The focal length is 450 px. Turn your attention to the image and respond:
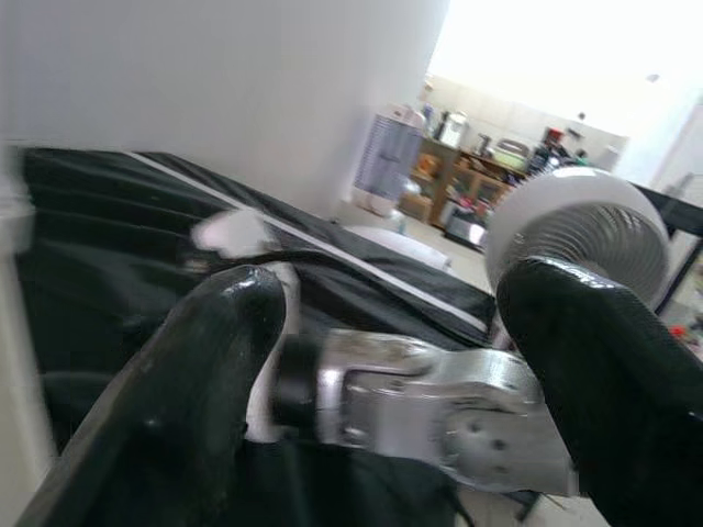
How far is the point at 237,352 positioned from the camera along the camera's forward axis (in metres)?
0.07

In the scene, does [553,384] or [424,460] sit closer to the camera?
[553,384]

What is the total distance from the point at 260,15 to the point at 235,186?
346 mm

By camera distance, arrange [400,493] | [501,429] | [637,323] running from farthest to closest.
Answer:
[400,493]
[501,429]
[637,323]

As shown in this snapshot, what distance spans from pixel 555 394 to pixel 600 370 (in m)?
0.01

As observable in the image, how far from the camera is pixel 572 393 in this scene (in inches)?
2.97

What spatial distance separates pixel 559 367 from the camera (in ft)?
0.26

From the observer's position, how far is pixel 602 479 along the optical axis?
0.221ft

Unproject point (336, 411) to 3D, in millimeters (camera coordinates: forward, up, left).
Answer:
(238, -78, 9)

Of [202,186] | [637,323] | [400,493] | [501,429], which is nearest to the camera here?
[637,323]

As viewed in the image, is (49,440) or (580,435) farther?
(49,440)

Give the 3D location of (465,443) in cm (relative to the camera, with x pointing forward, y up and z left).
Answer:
(22.1, -8.9, -5.6)

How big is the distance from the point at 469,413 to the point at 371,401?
0.163 feet

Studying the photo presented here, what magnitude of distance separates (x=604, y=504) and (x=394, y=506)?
0.27 metres

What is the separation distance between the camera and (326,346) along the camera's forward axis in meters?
0.25

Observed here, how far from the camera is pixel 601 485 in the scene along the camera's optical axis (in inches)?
2.66

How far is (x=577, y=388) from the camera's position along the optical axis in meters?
0.07

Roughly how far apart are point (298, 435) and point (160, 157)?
706 mm

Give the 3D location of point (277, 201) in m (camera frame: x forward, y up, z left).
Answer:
(0.854, 0.121, 0.145)

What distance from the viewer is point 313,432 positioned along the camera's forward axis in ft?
0.80

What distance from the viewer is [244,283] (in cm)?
8.4

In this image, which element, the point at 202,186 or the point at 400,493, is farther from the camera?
the point at 202,186
